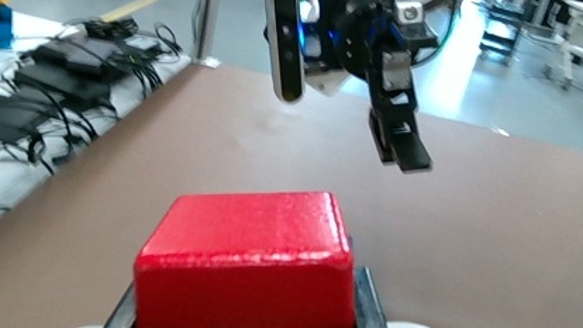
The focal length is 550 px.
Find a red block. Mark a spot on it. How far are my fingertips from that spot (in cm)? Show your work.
Where the fingertips would meet: at (254, 296), depth ≈ 16.4 cm
Red block: at (245, 275), depth ≈ 12.5 cm
Ahead = object depth - fingertip depth = 12.5 - 16.4 = -3.9 cm
Right of the fingertips ≈ 0.0 cm
Down from the fingertips ≈ -2.0 cm
Distance = √(ahead² + right² + down²) = √((-3.9)² + 0.0² + (-2.0)²) = 4.4 cm
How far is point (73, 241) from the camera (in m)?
0.701
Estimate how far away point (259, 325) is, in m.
0.126
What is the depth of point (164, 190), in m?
0.847
